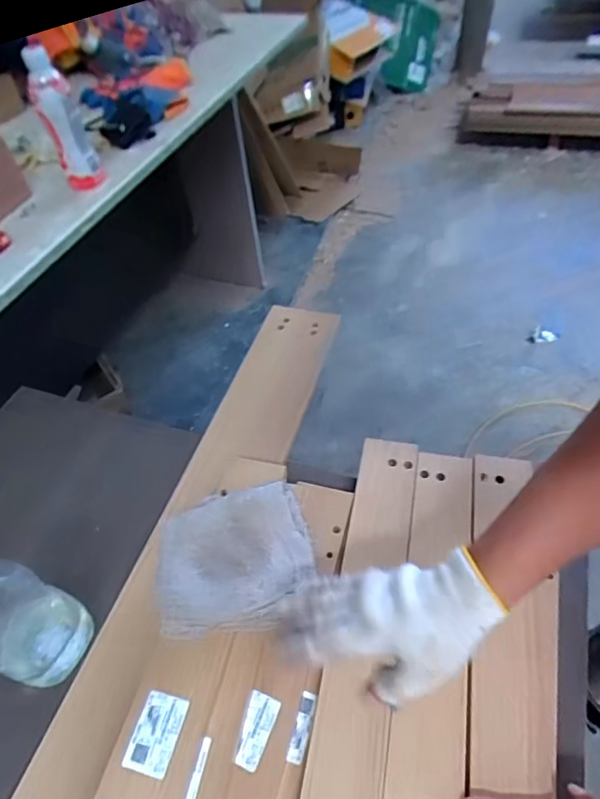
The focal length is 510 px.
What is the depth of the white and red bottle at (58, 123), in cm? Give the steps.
Opposite edges: (26, 44), (94, 188)
True size ≈ 26.0 cm
Apparent size = √((94 − 26)² + (188 − 44)²) = 159 px
Depth = focal length × true size ÷ apparent size = 510 × 26.0 ÷ 159 = 83.4 cm
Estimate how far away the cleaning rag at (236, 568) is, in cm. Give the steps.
Opposite edges: (158, 558), (315, 558)
True size ≈ 16.8 cm
Apparent size = 315 − 158 = 157 px
Depth = focal length × true size ÷ apparent size = 510 × 16.8 ÷ 157 = 54.6 cm
